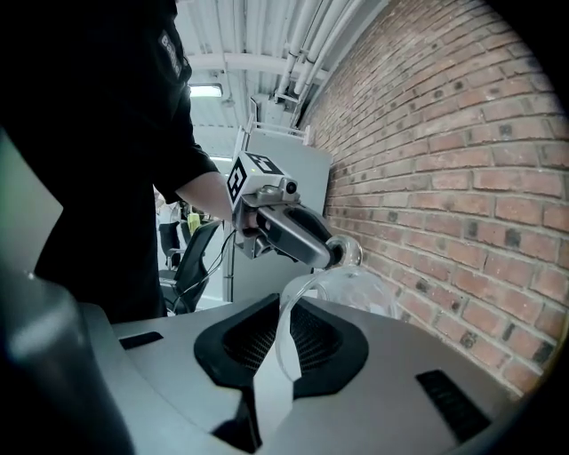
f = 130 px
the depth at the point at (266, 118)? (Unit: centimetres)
The depth is 177.9 cm.
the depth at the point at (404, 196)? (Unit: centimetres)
The depth is 34.9 cm.
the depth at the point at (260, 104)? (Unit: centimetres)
The depth is 152.9 cm.
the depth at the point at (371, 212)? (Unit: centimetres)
The depth is 49.7 cm.
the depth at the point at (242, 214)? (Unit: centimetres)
The depth is 18.0 cm.
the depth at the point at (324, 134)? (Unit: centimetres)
The depth is 97.5 cm.
